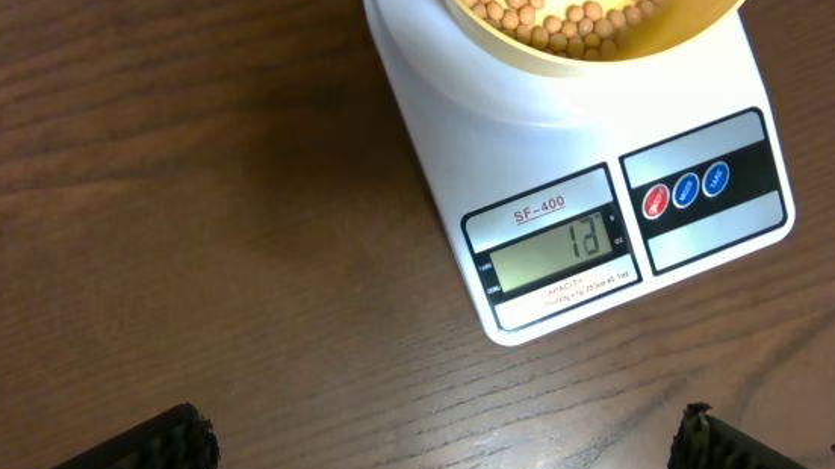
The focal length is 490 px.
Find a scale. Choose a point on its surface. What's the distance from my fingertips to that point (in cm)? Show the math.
Where the fingertips would meet: pixel (443, 442), depth ≈ 9.5 cm
Scale: pixel (607, 177), depth ≈ 21.0 cm
Forward = object depth − fingertip depth = 21.0 − 9.5 = 11.5 cm
Right of the fingertips ≈ 6.9 cm
Down from the fingertips ≈ -7.2 cm
Straight-line distance = √(forward² + right² + down²) = √(11.5² + 6.9² + (-7.2)²) = 15.2 cm
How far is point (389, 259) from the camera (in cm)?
22.7
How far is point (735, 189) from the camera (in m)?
0.22
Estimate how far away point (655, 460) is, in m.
0.24
